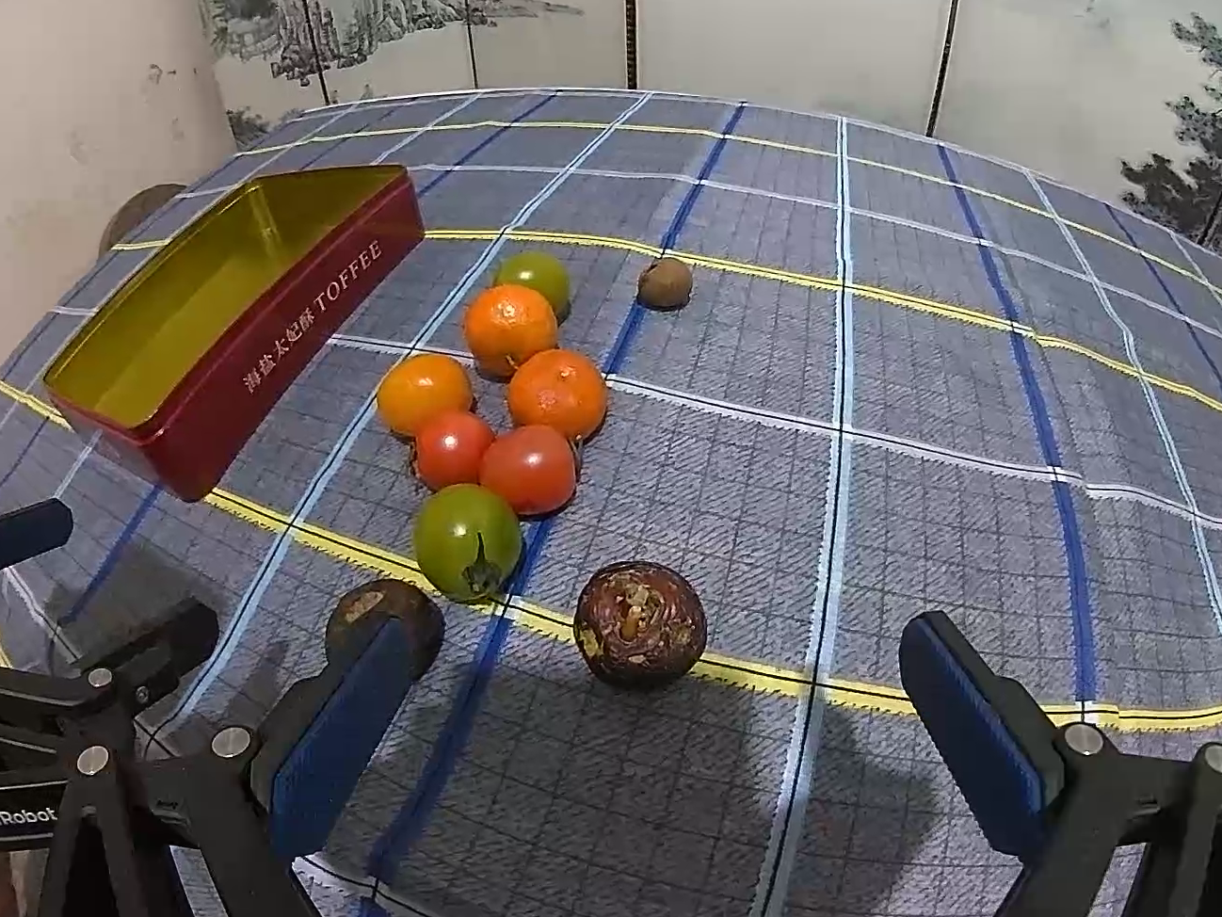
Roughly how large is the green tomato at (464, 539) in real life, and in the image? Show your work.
Real span ≈ 3.5 cm
Opposite edges: (423, 505), (509, 576)
Span in the image = √((509 − 423)² + (576 − 505)²) = 112 px
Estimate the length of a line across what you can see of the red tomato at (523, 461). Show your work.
Real span ≈ 3.2 cm
Opposite edges: (496, 440), (570, 497)
Span in the image = √((570 − 496)² + (497 − 440)²) = 93 px
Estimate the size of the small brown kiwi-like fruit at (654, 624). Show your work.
Real span ≈ 3.9 cm
Opposite edges: (573, 624), (705, 624)
Span in the image = 705 − 573 = 132 px
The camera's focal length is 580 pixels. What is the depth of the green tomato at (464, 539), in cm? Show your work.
Depth = focal length × real span ÷ span in the image = 580 × 3.5 ÷ 112 = 18.1 cm
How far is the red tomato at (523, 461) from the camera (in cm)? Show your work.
Depth = focal length × real span ÷ span in the image = 580 × 3.2 ÷ 93 = 20.0 cm
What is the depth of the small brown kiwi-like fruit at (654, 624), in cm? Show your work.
Depth = focal length × real span ÷ span in the image = 580 × 3.9 ÷ 132 = 17.1 cm
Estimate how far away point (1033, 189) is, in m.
0.441
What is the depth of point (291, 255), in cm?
34.4
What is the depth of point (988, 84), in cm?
63.9
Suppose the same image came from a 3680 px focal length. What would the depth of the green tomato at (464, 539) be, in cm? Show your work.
Depth = focal length × real span ÷ span in the image = 3680 × 3.5 ÷ 112 = 115.0 cm
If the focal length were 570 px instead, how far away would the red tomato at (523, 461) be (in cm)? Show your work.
Depth = focal length × real span ÷ span in the image = 570 × 3.2 ÷ 93 = 19.6 cm
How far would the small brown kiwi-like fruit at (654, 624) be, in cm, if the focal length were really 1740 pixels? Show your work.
Depth = focal length × real span ÷ span in the image = 1740 × 3.9 ÷ 132 = 51.4 cm
